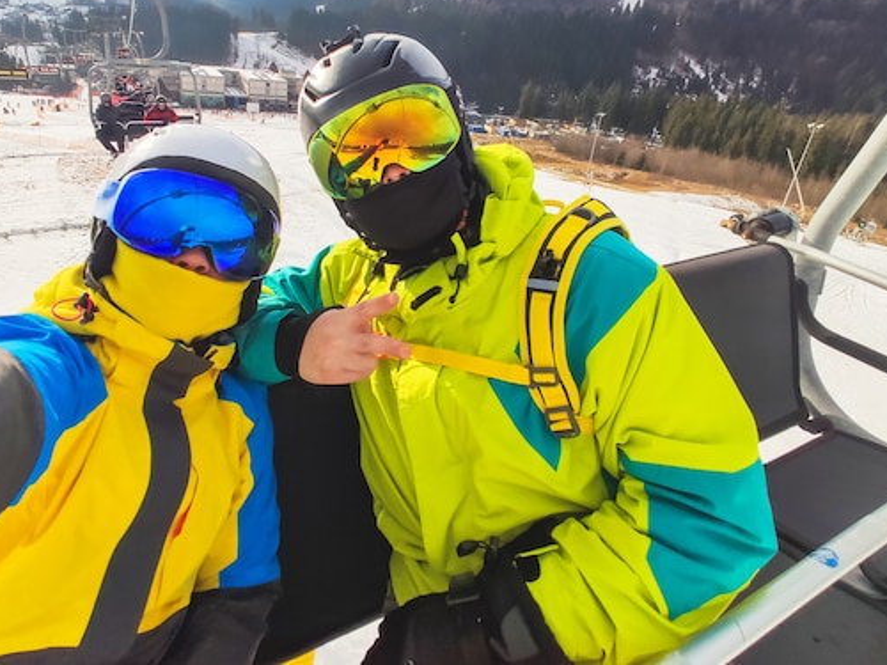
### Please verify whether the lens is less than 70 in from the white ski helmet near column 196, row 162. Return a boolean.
true

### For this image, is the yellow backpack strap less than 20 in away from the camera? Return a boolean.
false

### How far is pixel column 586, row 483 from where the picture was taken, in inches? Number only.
35.3

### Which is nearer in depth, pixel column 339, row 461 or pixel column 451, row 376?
pixel column 451, row 376

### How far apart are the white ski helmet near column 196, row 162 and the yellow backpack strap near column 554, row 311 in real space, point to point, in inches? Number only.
20.1

